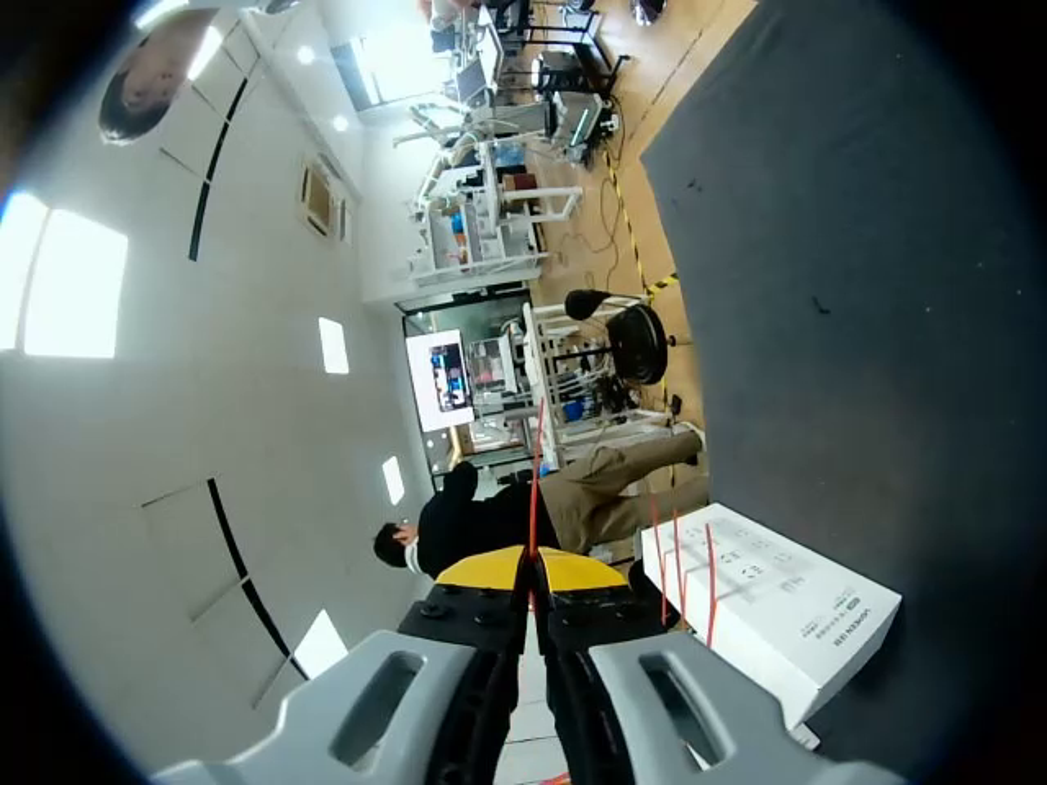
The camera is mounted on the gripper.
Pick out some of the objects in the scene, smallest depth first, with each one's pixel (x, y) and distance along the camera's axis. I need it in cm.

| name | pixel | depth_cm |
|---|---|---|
| black office chair | [638, 344] | 129.0 |
| white metal workbench | [537, 362] | 179.5 |
| wall-mounted display screen | [440, 385] | 212.6 |

